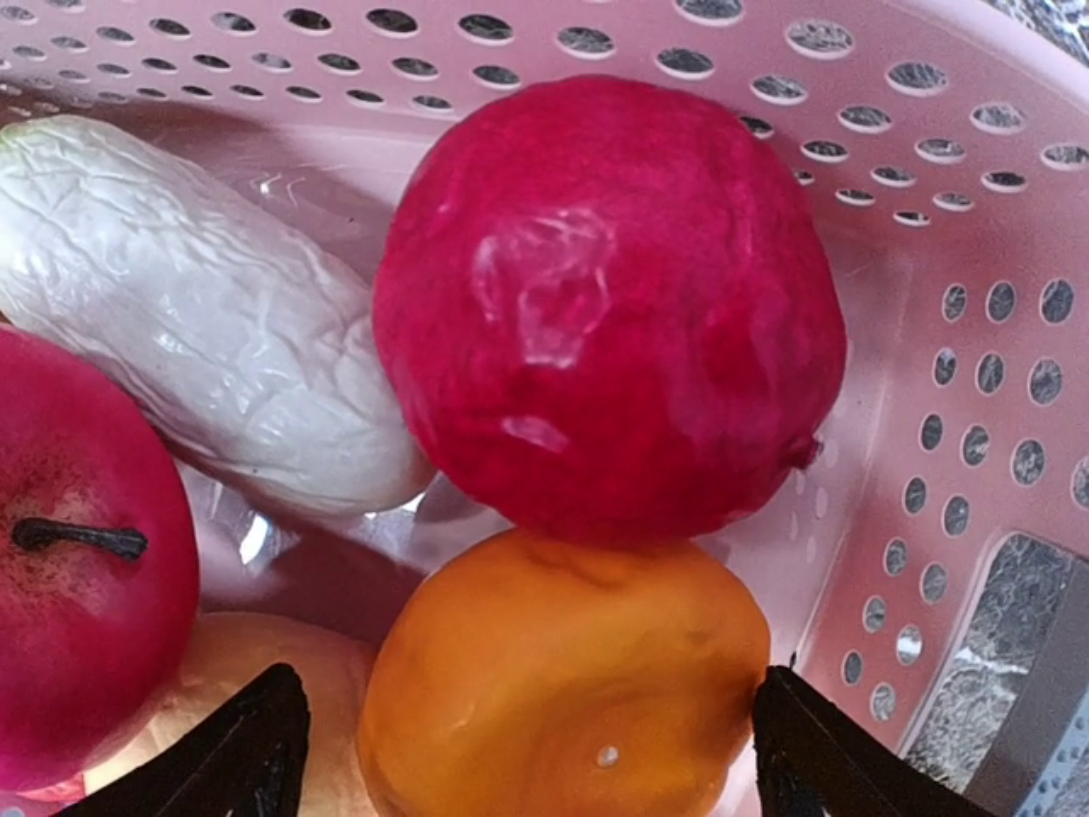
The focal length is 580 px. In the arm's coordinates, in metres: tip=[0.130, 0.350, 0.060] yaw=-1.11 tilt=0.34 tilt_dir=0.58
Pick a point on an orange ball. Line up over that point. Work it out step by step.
Orange ball: pixel (553, 679)
Spot straight below the gripper: (531, 705)
Gap right in the picture: about 0.005 m
Gap up in the picture: about 0.014 m
Picture right, in the arm's axes = (cos(yaw), sin(yaw)) = (cos(-1.11), sin(-1.11)) = (0.445, -0.896)
Picture up, in the arm's axes = (-sin(yaw), cos(yaw)) = (0.896, 0.445)
Move = gap right * picture right + gap up * picture up = 0.005 * (0.445, -0.896) + 0.014 * (0.896, 0.445) = (0.015, 0.002) m
New position = tip + move = (0.130, 0.350) + (0.015, 0.002) = (0.145, 0.352) m
Length of the move = sqrt(0.015^2 + 0.002^2) = 0.015 m
Lined up before moving (within 0.02 m)? 0.015 < 0.02, so yes
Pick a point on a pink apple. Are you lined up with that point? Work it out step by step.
Pink apple: pixel (99, 577)
Spot straight below the gripper: (531, 705)
Gap right in the picture: about -0.056 m
Gap up in the picture: about 0.033 m
Picture right, in the arm's axes = (cos(yaw), sin(yaw)) = (cos(-1.11), sin(-1.11)) = (0.445, -0.896)
Picture up, in the arm's axes = (-sin(yaw), cos(yaw)) = (0.896, 0.445)
Move = gap right * picture right + gap up * picture up = -0.056 * (0.445, -0.896) + 0.033 * (0.896, 0.445) = (0.005, 0.065) m
New position = tip + move = (0.130, 0.350) + (0.005, 0.065) = (0.135, 0.415) m
Length of the move = sqrt(0.005^2 + 0.065^2) = 0.065 m
Lined up (within 0.02 m)? 0.065 >= 0.02, so no
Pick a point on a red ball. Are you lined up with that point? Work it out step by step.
Red ball: pixel (610, 332)
Spot straight below the gripper: (531, 705)
Gap right in the picture: about 0.011 m
Gap up in the picture: about 0.064 m
Picture right, in the arm's axes = (cos(yaw), sin(yaw)) = (cos(-1.11), sin(-1.11)) = (0.445, -0.896)
Picture up, in the arm's axes = (-sin(yaw), cos(yaw)) = (0.896, 0.445)
Move = gap right * picture right + gap up * picture up = 0.011 * (0.445, -0.896) + 0.064 * (0.896, 0.445) = (0.062, 0.019) m
New position = tip + move = (0.130, 0.350) + (0.062, 0.019) = (0.192, 0.369) m
Length of the move = sqrt(0.062^2 + 0.019^2) = 0.065 m
Lined up (within 0.02 m)? 0.065 >= 0.02, so no
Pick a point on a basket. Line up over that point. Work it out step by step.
Basket: pixel (928, 119)
Spot straight below the gripper: (531, 705)
Gap right in the picture: about 0.060 m
Gap up in the picture: about 0.095 m
Picture right, in the arm's axes = (cos(yaw), sin(yaw)) = (cos(-1.11), sin(-1.11)) = (0.445, -0.896)
Picture up, in the arm's axes = (-sin(yaw), cos(yaw)) = (0.896, 0.445)
Move = gap right * picture right + gap up * picture up = 0.060 * (0.445, -0.896) + 0.095 * (0.896, 0.445) = (0.112, -0.011) m
New position = tip + move = (0.130, 0.350) + (0.112, -0.011) = (0.242, 0.339) m
Length of the move = sqrt(0.112^2 + (-0.011)^2) = 0.113 m
Lined up before moving (within 0.02 m)? 0.113 >= 0.02, so no
